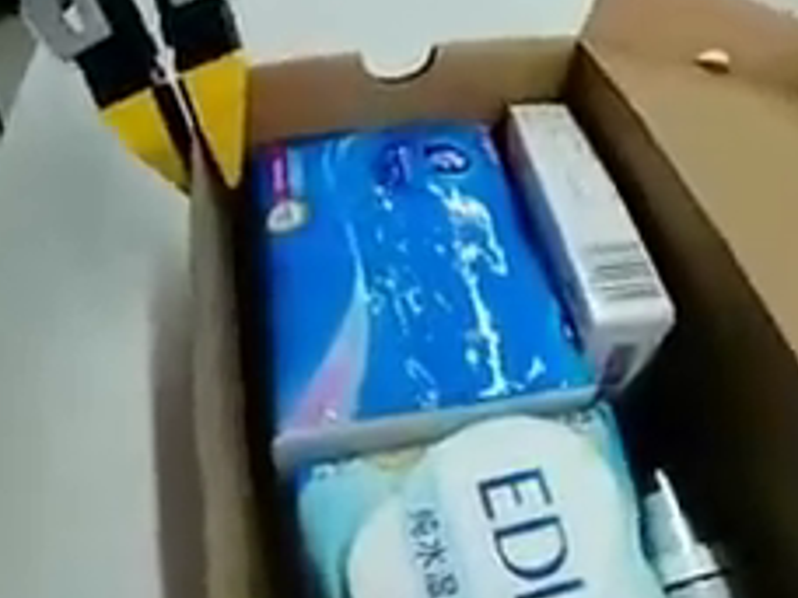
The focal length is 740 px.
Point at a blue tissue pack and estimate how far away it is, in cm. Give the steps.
Location: (418, 319)
Endpoints: (267, 311), (537, 252)
Size in the image = sqrt((537 - 267)^2 + (311 - 252)^2) = 276 px
True size ≈ 9.2 cm
Distance = focal length * true size / size in the image = 740 * 9.2 / 276 = 24.7 cm
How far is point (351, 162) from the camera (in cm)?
27.3
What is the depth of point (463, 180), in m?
0.271
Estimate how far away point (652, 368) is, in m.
0.251
